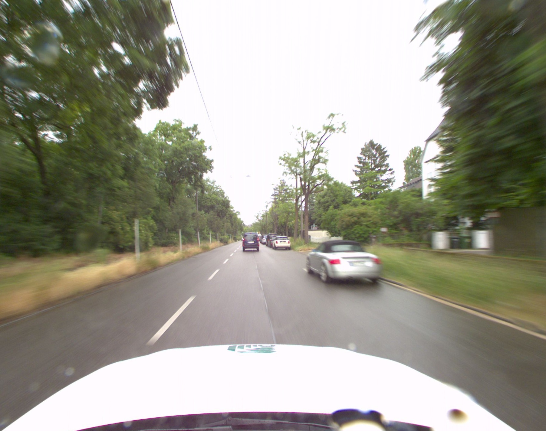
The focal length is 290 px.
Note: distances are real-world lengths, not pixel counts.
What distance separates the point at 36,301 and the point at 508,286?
1016 cm

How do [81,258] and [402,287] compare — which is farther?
[81,258]

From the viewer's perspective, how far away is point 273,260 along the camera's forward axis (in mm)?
17565

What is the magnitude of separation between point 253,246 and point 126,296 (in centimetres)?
1990

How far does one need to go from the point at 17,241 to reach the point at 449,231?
29626mm

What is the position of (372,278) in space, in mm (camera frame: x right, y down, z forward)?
(3108, 2006, 9569)

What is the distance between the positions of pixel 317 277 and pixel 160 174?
38.6 metres

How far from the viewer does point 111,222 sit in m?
24.1

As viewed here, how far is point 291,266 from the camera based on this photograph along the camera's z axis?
14.0m

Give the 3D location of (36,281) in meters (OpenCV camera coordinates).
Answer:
(-6.17, 1.68, 7.02)

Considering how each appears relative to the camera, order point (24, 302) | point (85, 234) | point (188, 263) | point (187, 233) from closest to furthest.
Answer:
point (24, 302) → point (188, 263) → point (85, 234) → point (187, 233)

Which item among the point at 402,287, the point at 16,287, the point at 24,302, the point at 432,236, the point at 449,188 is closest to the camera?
the point at 24,302

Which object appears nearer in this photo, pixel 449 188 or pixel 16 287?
pixel 16 287

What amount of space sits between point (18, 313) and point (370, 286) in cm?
870

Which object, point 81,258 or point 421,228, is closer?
point 81,258

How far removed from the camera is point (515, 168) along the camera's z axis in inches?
390

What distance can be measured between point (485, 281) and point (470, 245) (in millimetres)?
18999

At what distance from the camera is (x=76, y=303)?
6929 mm

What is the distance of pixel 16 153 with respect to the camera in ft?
19.3

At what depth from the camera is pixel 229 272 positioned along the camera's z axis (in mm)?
11624

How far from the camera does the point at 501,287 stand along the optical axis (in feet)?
20.3

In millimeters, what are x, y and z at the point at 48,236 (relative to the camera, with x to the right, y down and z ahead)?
(-15457, 1385, 18810)

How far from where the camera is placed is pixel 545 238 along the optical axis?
9616 mm
